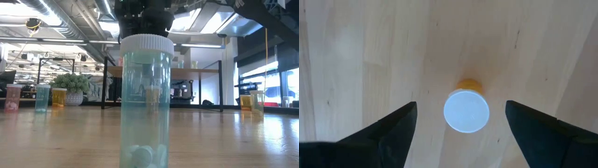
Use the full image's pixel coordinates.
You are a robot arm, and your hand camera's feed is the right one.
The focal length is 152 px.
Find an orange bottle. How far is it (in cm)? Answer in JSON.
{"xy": [466, 108], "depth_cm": 14.9}
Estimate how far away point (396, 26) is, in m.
0.21
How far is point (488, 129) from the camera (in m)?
0.22
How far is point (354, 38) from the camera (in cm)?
22.1
